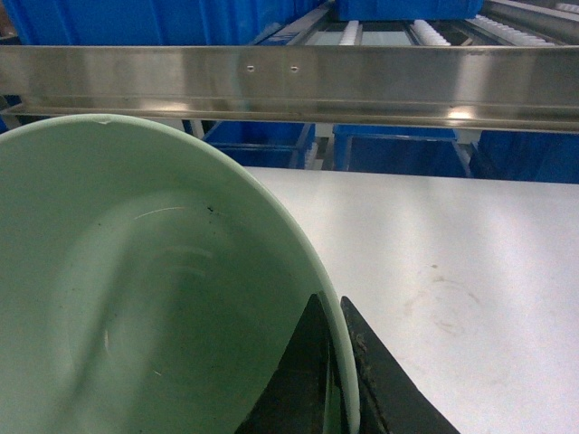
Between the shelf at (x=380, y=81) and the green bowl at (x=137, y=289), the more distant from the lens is the shelf.
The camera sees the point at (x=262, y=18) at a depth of 584 millimetres.
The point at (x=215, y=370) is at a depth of 114 millimetres.
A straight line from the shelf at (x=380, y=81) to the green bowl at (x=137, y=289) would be 428 millimetres long.
